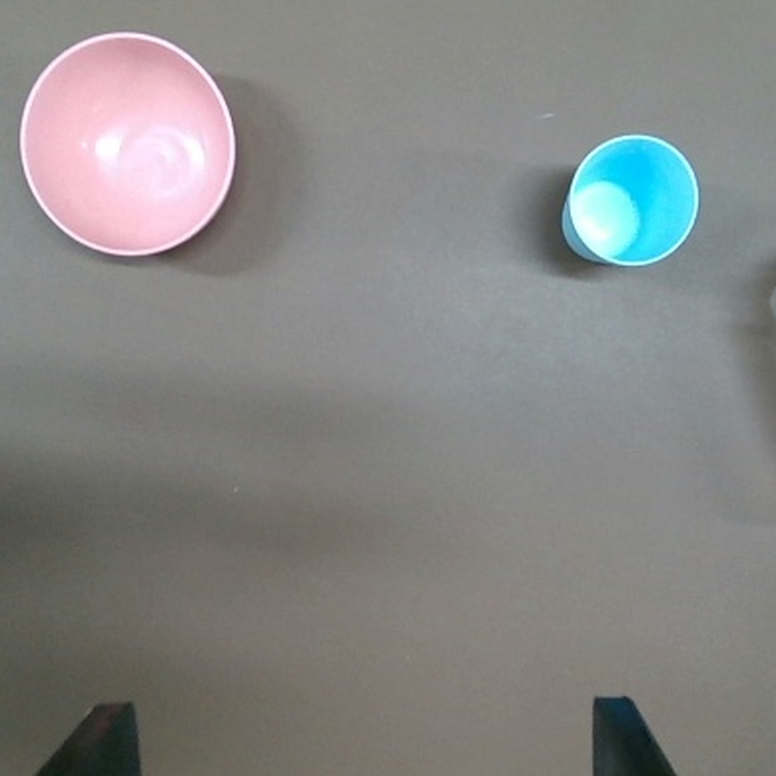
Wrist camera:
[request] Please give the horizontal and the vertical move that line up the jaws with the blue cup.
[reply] Translate 6.2in right and 6.4in up.
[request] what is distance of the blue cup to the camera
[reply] Estimated at 20.7in.
